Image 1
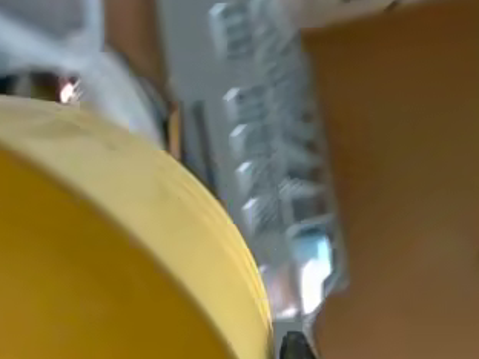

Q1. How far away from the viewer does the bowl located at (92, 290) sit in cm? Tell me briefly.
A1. About 13.4 centimeters.

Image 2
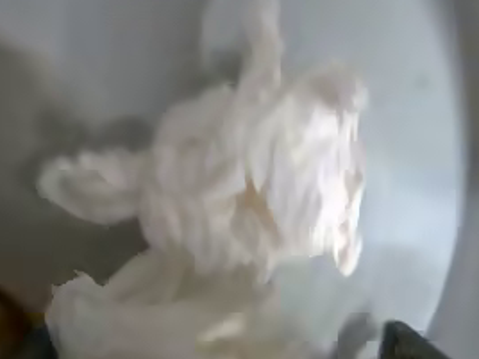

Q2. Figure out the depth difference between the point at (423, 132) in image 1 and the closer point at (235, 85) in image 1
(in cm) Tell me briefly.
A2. About 47.0 centimeters further away.

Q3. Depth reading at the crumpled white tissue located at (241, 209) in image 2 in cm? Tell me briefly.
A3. Close to 11.5 centimeters.

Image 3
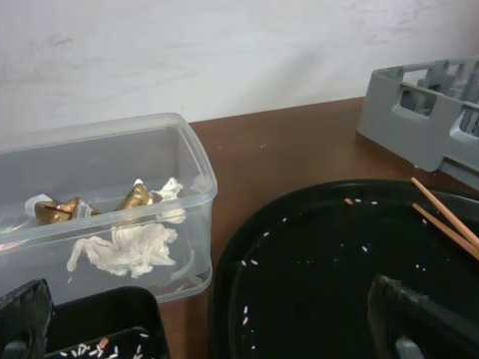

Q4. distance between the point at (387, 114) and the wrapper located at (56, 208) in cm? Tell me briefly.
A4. Estimated: 48.5 centimeters.

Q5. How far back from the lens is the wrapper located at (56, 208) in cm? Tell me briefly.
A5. That's 33.4 centimeters.

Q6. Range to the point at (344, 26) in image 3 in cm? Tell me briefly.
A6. Roughly 64.4 centimeters.

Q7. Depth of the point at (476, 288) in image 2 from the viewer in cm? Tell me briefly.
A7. Roughly 13.0 centimeters.

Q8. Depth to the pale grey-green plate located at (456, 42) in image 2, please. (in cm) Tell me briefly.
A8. Estimated at 12.7 centimeters.

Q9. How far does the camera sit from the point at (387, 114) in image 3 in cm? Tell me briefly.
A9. Around 52.2 centimeters.

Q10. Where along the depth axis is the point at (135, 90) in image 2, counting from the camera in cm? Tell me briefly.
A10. Depth: 12.7 centimeters.

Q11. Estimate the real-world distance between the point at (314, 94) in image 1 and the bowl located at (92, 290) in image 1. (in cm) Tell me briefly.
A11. The distance is about 98.6 centimeters.

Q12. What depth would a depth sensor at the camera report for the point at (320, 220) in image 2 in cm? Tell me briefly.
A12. Maybe 12.0 centimeters.

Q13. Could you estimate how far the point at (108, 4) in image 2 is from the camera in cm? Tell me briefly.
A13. Depth: 12.4 centimeters.

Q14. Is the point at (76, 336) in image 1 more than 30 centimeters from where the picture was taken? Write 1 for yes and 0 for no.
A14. 0

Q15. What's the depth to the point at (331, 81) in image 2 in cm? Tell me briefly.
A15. 12.5 centimeters.

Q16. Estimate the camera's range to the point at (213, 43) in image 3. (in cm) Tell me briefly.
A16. About 57.1 centimeters from the camera.

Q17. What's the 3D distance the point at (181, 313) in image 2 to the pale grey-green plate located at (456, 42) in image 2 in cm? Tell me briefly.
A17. It's about 8.2 centimeters.

